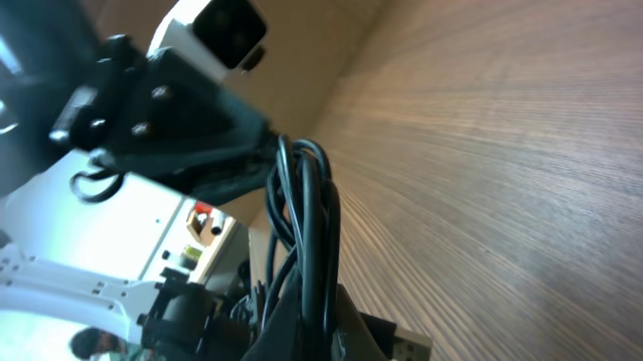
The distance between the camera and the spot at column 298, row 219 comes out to 93 mm.
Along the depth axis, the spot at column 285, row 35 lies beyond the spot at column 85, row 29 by 652 mm.
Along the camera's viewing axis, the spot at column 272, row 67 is 868 mm out.
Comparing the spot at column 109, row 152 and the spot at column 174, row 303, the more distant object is the spot at column 174, row 303.
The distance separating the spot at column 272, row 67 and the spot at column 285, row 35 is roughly 89 mm.
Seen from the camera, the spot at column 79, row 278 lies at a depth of 382 mm.
